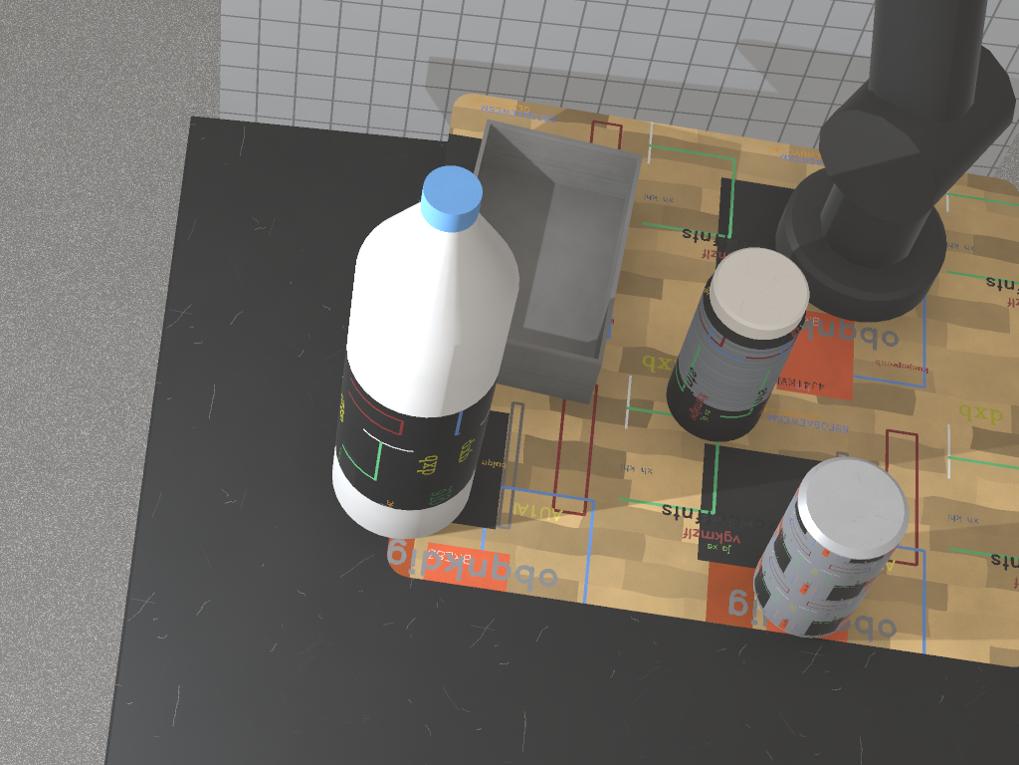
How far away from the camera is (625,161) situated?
1405 mm

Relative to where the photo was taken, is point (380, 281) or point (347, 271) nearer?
point (380, 281)

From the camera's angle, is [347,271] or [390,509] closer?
[390,509]

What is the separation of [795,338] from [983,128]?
0.18m

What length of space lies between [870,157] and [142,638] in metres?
0.53

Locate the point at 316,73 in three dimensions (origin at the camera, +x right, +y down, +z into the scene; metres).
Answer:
(-0.176, -0.283, 1.915)

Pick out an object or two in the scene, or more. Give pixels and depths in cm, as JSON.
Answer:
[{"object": "bin", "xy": [557, 250], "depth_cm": 141.2}, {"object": "bottle", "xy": [422, 360], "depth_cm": 110.7}]

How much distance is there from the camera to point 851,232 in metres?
1.38

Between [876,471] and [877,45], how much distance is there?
0.842 feet

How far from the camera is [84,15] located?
265.1 centimetres

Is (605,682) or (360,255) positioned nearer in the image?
(360,255)

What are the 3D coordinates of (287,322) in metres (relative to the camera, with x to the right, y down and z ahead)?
(-0.145, -0.039, 1.361)

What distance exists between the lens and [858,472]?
1216 millimetres

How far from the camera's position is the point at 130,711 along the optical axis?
1216 mm

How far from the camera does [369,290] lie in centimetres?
109.7

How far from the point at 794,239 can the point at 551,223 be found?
16.4cm

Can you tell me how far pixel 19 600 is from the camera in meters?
2.25

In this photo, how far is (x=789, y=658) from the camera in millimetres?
1286
